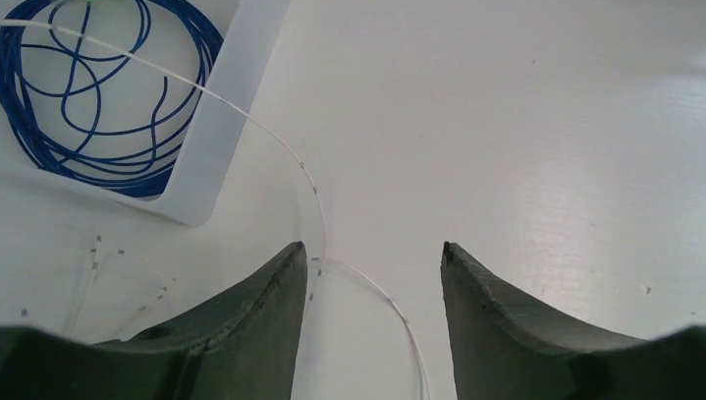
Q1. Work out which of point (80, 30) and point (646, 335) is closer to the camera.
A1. point (646, 335)

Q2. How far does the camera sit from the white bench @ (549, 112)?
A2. about 25.7 cm

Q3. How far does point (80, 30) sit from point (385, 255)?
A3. about 23.2 cm

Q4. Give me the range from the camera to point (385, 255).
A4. about 23.8 cm

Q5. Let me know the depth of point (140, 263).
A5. about 23.9 cm

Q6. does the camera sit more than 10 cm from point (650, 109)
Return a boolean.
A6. true

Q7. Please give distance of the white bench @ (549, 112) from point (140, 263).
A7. about 25.7 cm

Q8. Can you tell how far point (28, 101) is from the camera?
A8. about 25.7 cm

